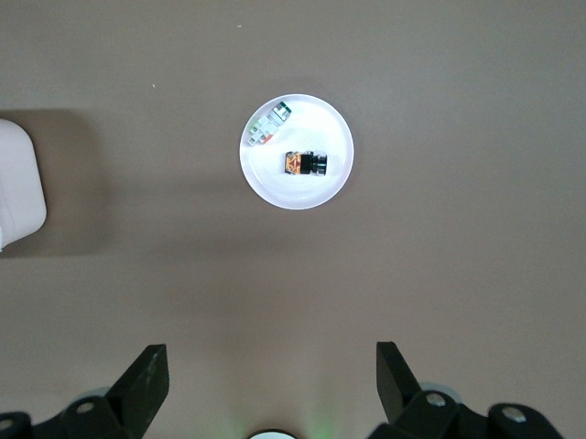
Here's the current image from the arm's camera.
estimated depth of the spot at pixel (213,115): 58.1cm.
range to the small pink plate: Small pink plate not visible.
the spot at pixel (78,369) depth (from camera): 70.8cm.
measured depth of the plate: 60.2cm.
